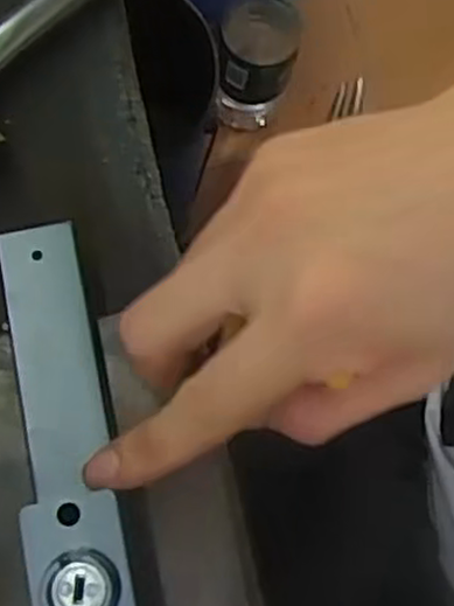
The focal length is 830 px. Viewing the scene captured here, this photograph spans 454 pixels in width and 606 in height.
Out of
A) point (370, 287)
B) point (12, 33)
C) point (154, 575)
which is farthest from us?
point (12, 33)

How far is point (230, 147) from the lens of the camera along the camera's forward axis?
1.151 m

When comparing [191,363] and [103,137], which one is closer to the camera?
[191,363]

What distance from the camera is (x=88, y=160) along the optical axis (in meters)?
0.337

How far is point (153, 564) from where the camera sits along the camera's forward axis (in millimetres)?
281

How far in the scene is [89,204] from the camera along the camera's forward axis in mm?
332

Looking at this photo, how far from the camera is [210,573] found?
28.3cm

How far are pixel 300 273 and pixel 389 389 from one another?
0.167 ft

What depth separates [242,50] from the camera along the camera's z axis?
3.476 feet

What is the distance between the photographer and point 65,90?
33.9cm

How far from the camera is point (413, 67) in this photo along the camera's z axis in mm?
1192

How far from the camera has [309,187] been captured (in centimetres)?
23.2

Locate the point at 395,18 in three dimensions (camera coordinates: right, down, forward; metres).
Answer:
(0.241, -0.409, 1.197)

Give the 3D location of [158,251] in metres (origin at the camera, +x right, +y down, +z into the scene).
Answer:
(-0.028, -0.021, 0.334)

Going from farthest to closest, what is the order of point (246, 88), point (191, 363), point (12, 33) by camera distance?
point (246, 88) > point (12, 33) > point (191, 363)

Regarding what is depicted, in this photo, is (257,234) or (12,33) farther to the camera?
(12,33)

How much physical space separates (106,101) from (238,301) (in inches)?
5.62

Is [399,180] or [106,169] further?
[106,169]

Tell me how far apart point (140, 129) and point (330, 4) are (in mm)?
922

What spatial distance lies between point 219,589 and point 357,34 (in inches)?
40.75

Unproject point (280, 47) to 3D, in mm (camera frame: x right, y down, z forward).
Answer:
(68, -326, 1060)

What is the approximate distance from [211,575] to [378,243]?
0.434ft

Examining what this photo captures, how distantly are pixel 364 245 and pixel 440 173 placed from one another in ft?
0.103
